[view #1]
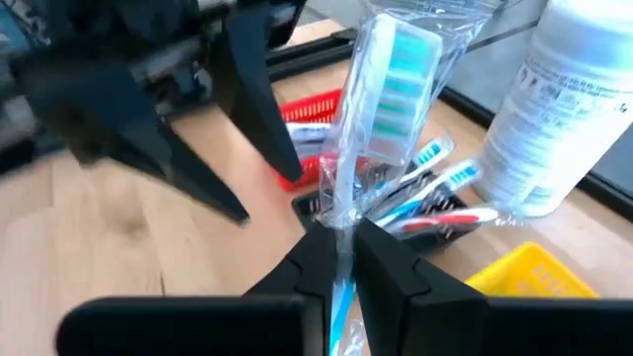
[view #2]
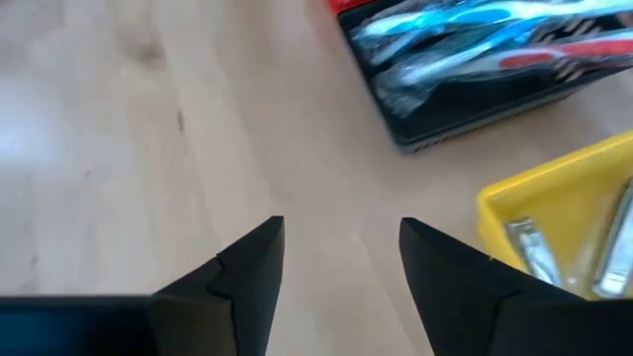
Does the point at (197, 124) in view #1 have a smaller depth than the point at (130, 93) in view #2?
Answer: no
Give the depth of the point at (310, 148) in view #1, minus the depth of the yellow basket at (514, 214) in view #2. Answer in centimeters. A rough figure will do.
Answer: 22 cm
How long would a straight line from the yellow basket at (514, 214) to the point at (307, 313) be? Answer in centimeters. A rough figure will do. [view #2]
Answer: 15 cm
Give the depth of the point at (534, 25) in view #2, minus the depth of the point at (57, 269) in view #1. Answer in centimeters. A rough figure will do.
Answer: -13 cm
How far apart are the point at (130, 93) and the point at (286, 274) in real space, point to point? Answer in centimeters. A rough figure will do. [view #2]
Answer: 22 cm
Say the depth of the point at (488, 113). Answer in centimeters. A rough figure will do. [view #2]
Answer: 18 cm
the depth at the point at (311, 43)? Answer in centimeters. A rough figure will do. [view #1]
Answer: 66 cm
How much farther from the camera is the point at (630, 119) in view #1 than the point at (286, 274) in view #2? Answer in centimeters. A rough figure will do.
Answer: 5 cm
